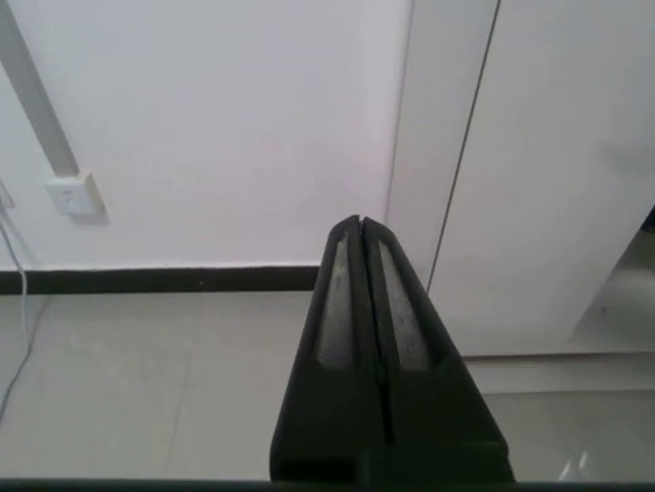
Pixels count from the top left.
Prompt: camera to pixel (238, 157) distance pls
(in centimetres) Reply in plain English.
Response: The camera sees pixel (238, 157) at a depth of 80.2 centimetres.

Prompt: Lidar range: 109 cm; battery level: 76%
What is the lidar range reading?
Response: The lidar range reading is 109 cm.

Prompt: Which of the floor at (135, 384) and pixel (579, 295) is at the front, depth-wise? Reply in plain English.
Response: Of the two, the floor at (135, 384) and pixel (579, 295), the one nearest the camera is pixel (579, 295).

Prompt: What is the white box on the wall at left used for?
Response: Plugging in electrical devices

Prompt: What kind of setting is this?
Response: Indoors, in a room

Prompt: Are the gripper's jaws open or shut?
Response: Shut

